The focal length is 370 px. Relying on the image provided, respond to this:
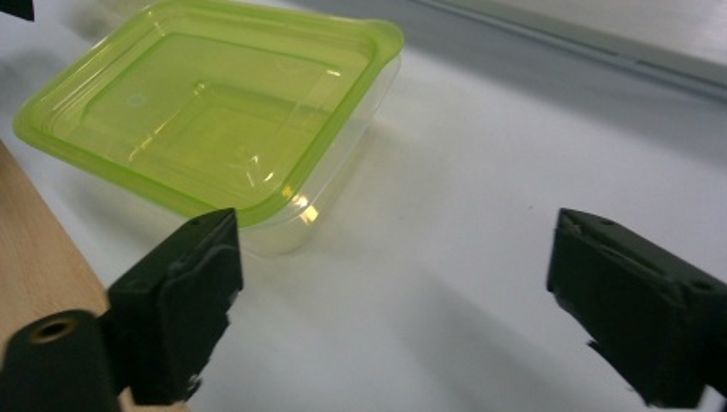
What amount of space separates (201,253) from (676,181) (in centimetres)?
18.4

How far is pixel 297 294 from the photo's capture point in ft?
0.509

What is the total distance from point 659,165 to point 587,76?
0.199 feet

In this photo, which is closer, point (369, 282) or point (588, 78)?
point (369, 282)

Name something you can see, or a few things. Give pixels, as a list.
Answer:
- square tub (206,110)

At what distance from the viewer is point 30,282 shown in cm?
18.2

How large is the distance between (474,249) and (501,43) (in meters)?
0.133

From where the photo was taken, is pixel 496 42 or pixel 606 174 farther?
pixel 496 42

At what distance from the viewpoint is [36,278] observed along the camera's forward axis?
182 mm

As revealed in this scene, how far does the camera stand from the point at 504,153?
0.176m

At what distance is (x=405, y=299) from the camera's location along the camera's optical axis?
0.483 ft

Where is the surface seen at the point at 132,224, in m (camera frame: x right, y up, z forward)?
(-0.118, -0.009, 0.190)

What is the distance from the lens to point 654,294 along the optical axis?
6.2 cm

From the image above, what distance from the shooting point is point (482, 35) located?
222 mm

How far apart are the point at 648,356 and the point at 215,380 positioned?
13.8 cm

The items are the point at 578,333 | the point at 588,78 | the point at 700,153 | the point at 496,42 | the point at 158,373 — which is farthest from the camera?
the point at 496,42

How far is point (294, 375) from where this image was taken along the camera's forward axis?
0.455ft

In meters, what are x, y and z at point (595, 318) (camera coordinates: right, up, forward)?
(0.048, -0.023, 0.076)
